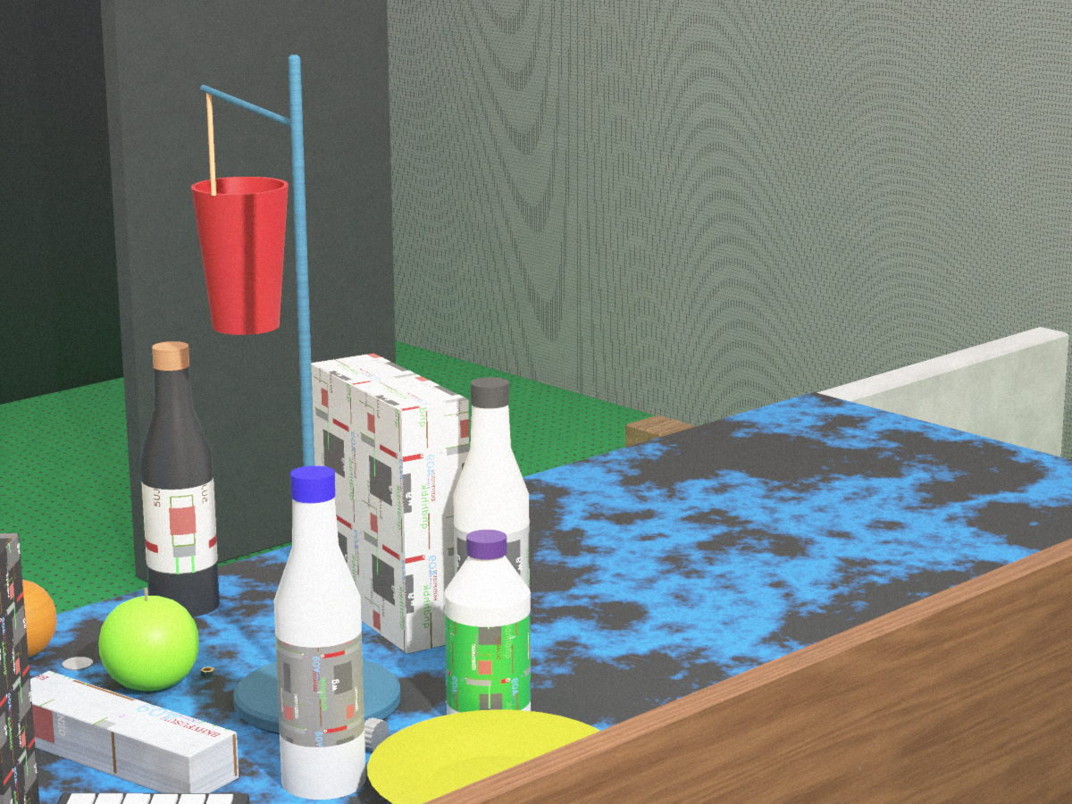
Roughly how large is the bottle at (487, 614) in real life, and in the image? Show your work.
Physical size ≈ 13.4 cm
Edge pixels: (487, 529), (487, 709)
Apparent size = 709 - 529 = 180 px
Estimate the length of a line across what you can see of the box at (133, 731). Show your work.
Physical size ≈ 5.9 cm
Edge pixels: (118, 776), (143, 702)
Apparent size = √((143 - 118)² + (776 - 702)²) = 78 px
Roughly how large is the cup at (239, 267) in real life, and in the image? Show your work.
Physical size ≈ 12.9 cm
Edge pixels: (239, 177), (239, 334)
Apparent size = 334 - 177 = 157 px
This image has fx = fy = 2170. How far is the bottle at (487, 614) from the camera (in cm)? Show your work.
Distance from the camera = focal length · physical size / apparent size = 2170 · 13.4 / 180 = 161.5 cm
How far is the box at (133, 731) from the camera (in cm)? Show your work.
Distance from the camera = focal length · physical size / apparent size = 2170 · 5.9 / 78 = 164.1 cm
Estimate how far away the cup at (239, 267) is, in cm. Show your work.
Distance from the camera = focal length · physical size / apparent size = 2170 · 12.9 / 157 = 178.3 cm
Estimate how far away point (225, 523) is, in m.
4.313
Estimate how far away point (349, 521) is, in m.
1.823
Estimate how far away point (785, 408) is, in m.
2.429
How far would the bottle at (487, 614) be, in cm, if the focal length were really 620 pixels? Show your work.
Distance from the camera = focal length · physical size / apparent size = 620 · 13.4 / 180 = 46.2 cm
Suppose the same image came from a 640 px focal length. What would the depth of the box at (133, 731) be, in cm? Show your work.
Distance from the camera = focal length · physical size / apparent size = 640 · 5.9 / 78 = 48.4 cm
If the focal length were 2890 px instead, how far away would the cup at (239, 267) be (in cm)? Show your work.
Distance from the camera = focal length · physical size / apparent size = 2890 · 12.9 / 157 = 237.5 cm
